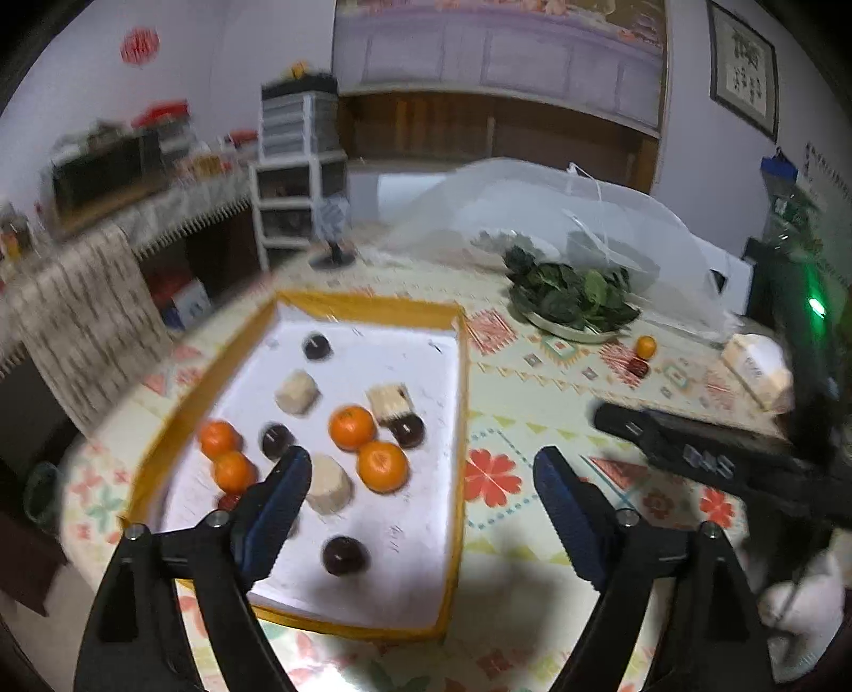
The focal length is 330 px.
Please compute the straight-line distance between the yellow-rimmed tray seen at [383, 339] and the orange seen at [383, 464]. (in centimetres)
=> 18.3
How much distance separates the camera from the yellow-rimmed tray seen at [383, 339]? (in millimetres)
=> 367
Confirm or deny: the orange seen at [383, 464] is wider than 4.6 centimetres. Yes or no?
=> no
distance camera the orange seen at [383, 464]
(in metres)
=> 0.210
